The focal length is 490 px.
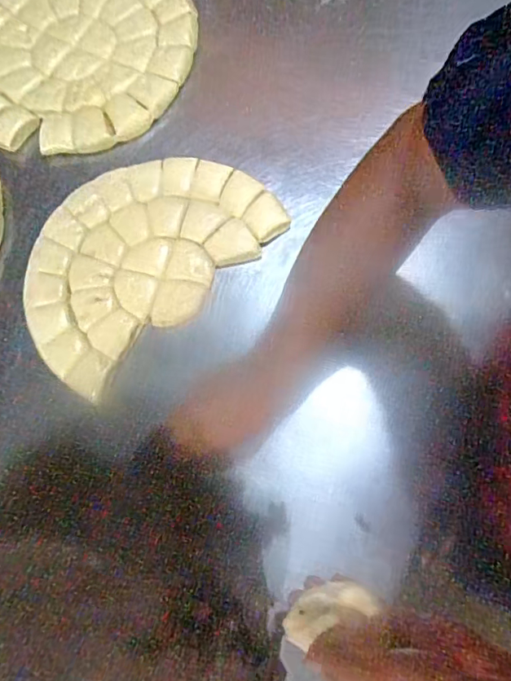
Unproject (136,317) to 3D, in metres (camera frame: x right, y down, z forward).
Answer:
(-0.140, -0.027, 0.584)

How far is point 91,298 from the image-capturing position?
1.931ft

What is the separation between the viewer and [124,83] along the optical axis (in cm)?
66.1

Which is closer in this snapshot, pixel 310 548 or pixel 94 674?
pixel 94 674

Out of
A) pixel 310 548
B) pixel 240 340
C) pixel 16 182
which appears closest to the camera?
pixel 310 548

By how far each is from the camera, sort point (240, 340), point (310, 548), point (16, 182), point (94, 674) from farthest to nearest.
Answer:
point (16, 182) → point (240, 340) → point (310, 548) → point (94, 674)

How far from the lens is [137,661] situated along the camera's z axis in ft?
1.52

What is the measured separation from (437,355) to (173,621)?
1.249 feet

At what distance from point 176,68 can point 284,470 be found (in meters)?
0.54

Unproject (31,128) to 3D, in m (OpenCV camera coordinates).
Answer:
(-0.298, -0.282, 0.660)

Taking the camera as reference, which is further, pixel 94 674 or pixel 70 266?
pixel 70 266

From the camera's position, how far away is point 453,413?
521 millimetres

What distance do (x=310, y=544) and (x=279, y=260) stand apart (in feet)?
1.07

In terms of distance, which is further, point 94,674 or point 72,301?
point 72,301

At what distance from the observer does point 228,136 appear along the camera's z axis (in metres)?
0.65

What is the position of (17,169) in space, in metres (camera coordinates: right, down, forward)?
(-0.311, -0.223, 0.648)

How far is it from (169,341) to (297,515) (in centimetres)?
24.5

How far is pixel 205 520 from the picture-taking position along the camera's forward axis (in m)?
0.54

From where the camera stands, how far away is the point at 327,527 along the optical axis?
1.756 feet

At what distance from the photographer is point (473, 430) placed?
515 millimetres

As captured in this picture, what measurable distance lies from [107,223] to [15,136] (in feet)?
0.62

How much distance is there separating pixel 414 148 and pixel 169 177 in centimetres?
32.4

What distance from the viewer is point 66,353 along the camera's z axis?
22.71 inches
